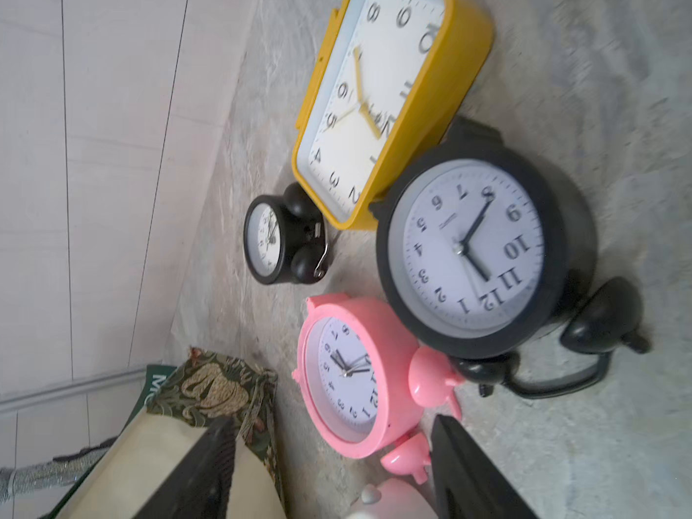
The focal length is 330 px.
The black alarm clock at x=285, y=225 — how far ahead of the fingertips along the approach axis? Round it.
approximately 0.21 metres

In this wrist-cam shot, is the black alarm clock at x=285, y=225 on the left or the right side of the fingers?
left

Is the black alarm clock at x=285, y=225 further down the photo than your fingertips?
no

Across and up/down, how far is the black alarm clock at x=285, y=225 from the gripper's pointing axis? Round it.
0.05 metres to the left and 0.03 metres down

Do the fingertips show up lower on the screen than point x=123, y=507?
no

